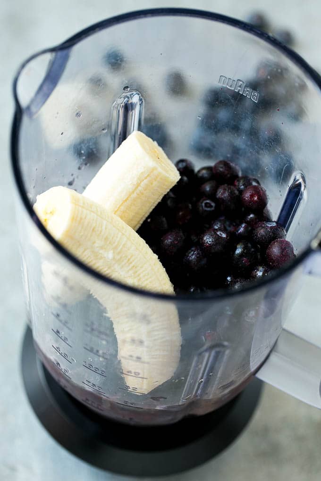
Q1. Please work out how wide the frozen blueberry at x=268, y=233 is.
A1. around 1.2 cm

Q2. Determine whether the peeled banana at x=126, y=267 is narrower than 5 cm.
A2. yes

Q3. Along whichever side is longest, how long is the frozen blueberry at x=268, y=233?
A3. around 1.7 cm

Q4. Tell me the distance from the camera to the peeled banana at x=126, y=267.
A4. around 42.9 cm

